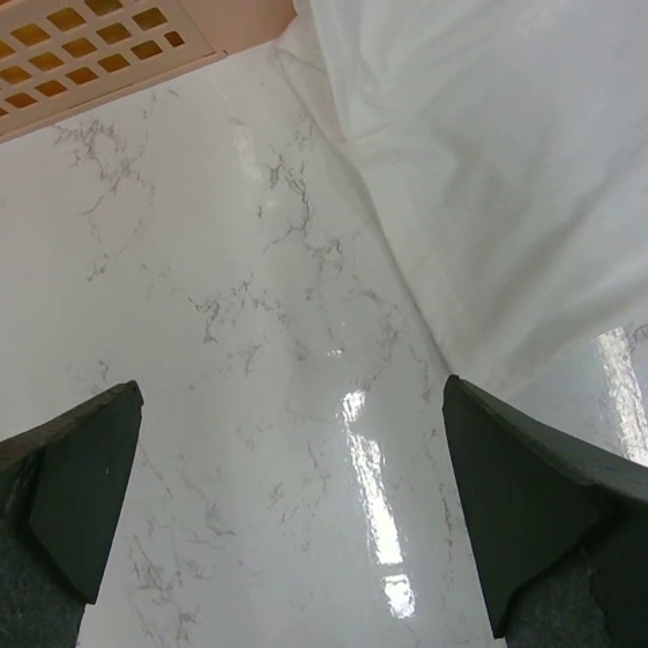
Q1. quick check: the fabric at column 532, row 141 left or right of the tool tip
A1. Right.

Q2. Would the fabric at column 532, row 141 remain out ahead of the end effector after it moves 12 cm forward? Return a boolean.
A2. True

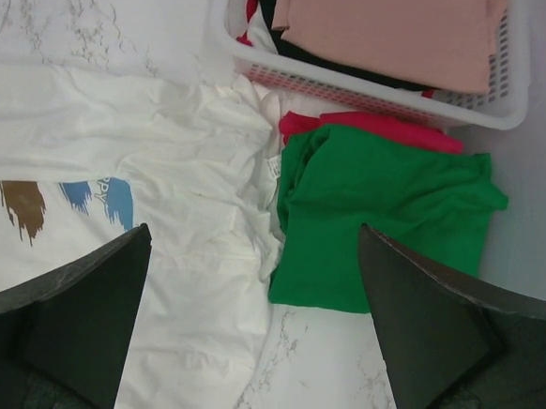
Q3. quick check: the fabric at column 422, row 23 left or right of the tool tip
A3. Right.

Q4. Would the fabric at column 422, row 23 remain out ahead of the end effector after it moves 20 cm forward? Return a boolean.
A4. True

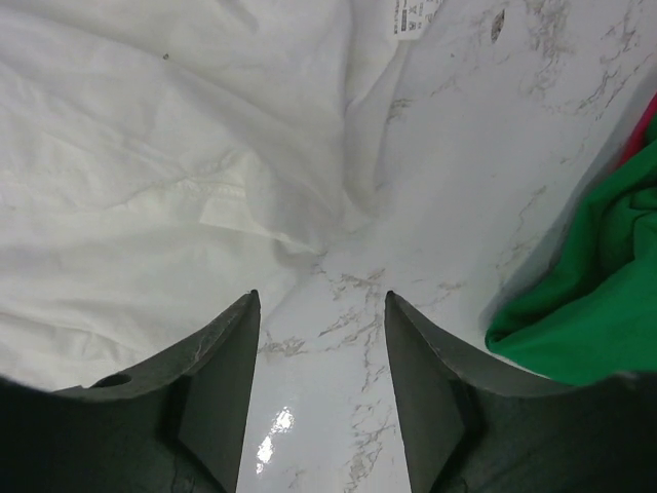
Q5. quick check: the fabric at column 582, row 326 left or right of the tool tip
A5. Right.

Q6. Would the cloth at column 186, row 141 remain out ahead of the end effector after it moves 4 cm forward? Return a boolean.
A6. True

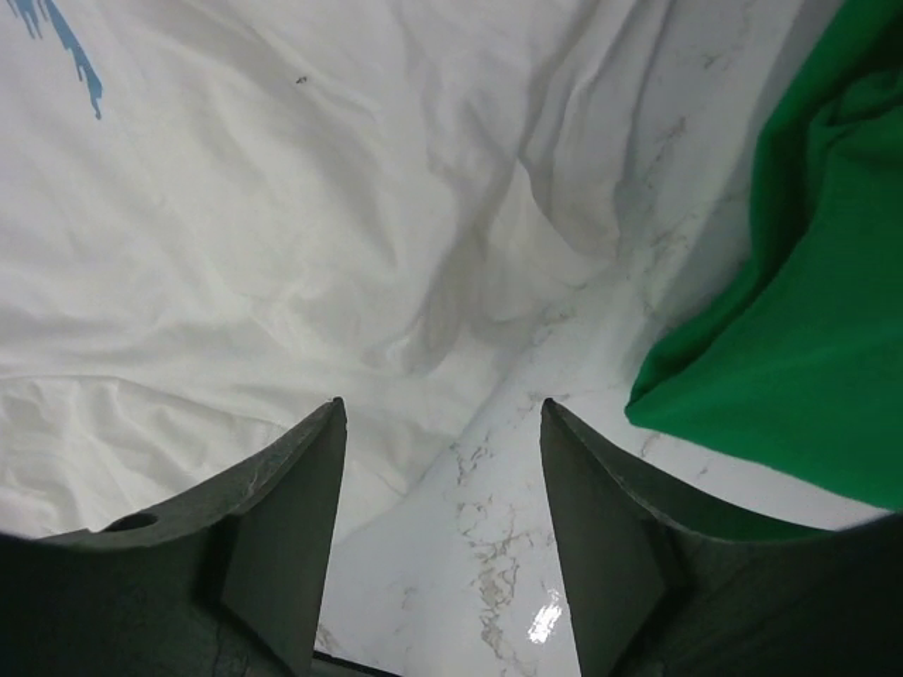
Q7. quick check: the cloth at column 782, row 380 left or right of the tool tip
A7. Right.

